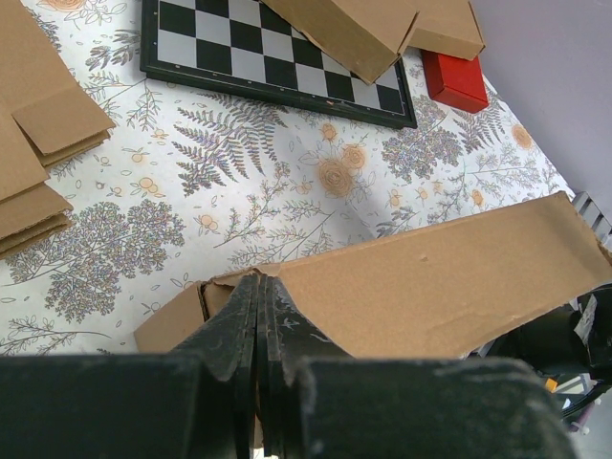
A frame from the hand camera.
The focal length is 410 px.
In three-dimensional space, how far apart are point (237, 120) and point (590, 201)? Around 578 mm.
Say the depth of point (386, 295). Around 178 mm.
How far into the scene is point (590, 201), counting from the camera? Around 674 mm.
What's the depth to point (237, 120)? Around 403 mm.
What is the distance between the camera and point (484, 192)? Around 553 mm.
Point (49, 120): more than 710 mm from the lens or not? No.
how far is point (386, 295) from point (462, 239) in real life Around 64 mm.
